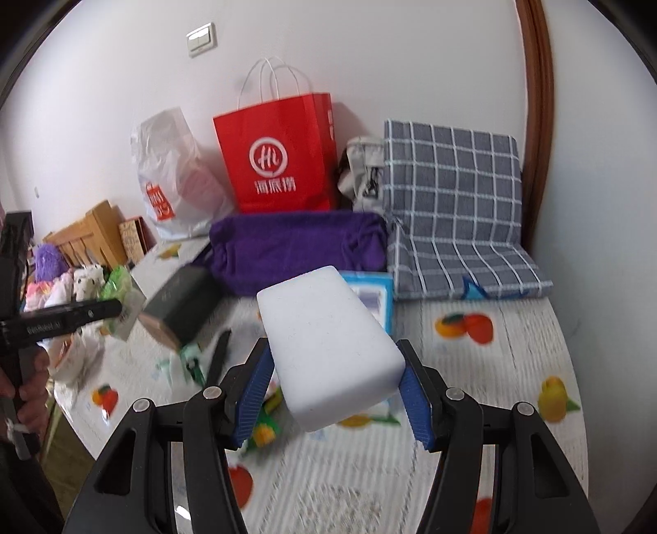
The depth of the spot at x=308, y=63 is 16.2in.
The camera depth at the spot at x=367, y=290 is 11.2in.
distance from the spot at x=335, y=444 to the spot at x=502, y=94 is roughly 28.6in
The spot at x=442, y=473 has a depth from the camera of 1.6in.
In this photo, of the spot at x=339, y=212 and the spot at x=487, y=257, the one closer to the camera is the spot at x=487, y=257.
Looking through the camera, the spot at x=502, y=94 is about 14.4in away.
The 3D distance between the spot at x=339, y=212 and the spot at x=308, y=63 comes to 14.5in.
Relative to the camera, the spot at x=335, y=444 sits at a depth of 8.3in.
